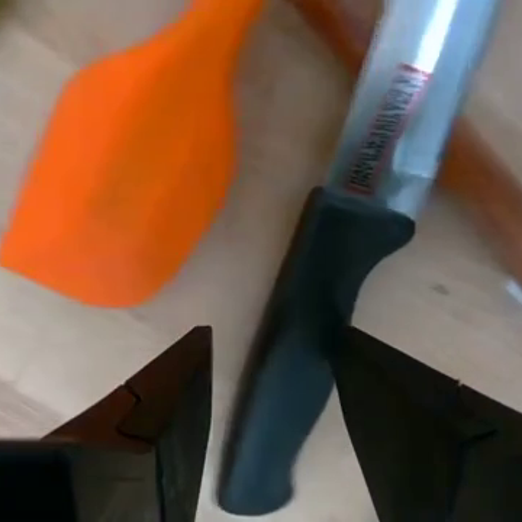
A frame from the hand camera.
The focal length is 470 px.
Question: Is the knife at column 355, row 229 right of the gripper or left of it?
Answer: Right.

Question: How far from the tips of my gripper is the orange spatula at column 132, row 167? I need it in inches.
Answer: 2.0 in.

Question: Is it an upward or downward move in the gripper's image to point at the knife at column 355, row 229?
Answer: Up.

